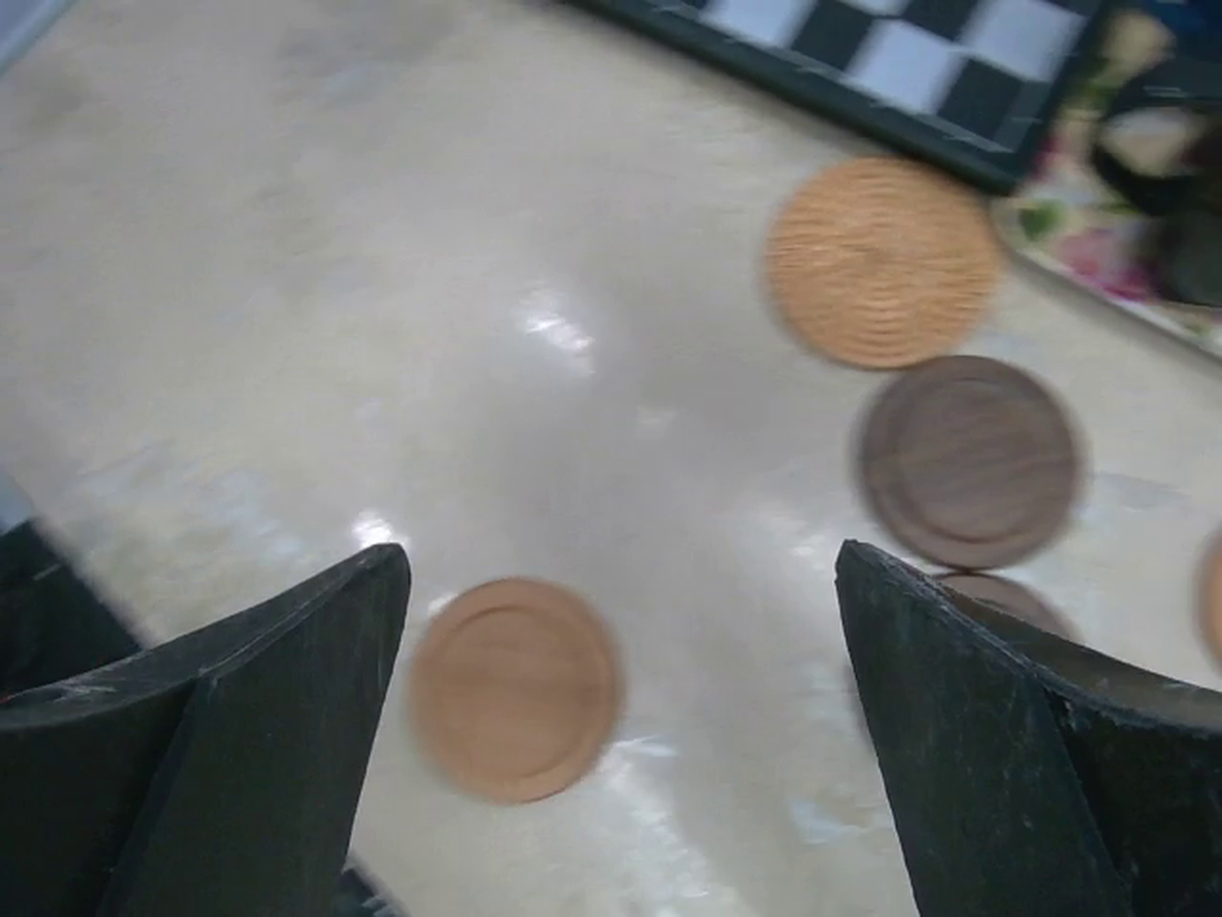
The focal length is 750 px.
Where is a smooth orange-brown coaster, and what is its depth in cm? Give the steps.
Position in the image: (516, 686)
Edges: (515, 579), (515, 801)
Span in the image = 801 - 579 = 222 px
Actual span ≈ 8.9 cm
Distance from the camera = focal length × actual span / span in the image = 750 × 8.9 / 222 = 30.1 cm
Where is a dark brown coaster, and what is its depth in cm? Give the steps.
Position in the image: (969, 457)
Edges: (862, 463), (1077, 463)
Span in the image = 1077 - 862 = 215 px
Actual span ≈ 8.7 cm
Distance from the camera = focal length × actual span / span in the image = 750 × 8.7 / 215 = 30.3 cm
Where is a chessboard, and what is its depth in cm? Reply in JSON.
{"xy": [957, 81], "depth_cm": 32.0}
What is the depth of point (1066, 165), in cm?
32.7
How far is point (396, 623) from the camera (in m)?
0.14
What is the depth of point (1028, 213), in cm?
32.5
